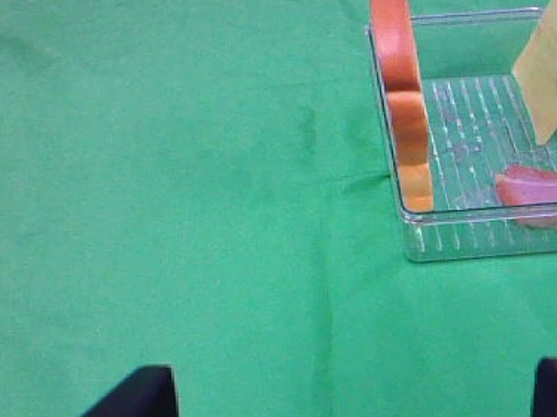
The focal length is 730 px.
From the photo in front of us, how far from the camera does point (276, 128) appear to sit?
529mm

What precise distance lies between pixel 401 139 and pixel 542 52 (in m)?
0.162

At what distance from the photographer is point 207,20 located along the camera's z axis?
62.4 centimetres

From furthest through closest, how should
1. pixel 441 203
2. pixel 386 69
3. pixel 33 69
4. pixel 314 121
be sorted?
pixel 33 69, pixel 314 121, pixel 441 203, pixel 386 69

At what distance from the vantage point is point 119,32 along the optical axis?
0.618 metres

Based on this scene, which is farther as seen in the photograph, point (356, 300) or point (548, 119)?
point (548, 119)

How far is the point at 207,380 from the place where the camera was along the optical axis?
0.399 metres

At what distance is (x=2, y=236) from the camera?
480 millimetres

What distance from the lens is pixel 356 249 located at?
45.0 cm

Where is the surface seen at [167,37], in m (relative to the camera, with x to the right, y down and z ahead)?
(-0.089, -0.138, 0.610)

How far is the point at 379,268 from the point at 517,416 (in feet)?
0.386

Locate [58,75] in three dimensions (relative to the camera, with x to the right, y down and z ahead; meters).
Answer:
(-0.166, -0.102, 0.586)

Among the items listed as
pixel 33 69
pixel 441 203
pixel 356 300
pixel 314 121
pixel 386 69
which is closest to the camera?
pixel 386 69

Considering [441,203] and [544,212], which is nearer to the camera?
[544,212]

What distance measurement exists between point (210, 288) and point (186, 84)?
19.4 centimetres

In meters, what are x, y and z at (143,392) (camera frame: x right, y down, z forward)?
(-0.019, 0.026, 0.106)

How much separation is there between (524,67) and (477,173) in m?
0.102

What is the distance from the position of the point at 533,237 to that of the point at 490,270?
0.037m

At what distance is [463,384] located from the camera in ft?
1.256

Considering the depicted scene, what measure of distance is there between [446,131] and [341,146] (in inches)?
2.96

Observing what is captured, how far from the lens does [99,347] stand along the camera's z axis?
0.420 metres

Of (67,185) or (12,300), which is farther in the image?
(67,185)

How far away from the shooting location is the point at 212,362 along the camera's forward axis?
406 millimetres
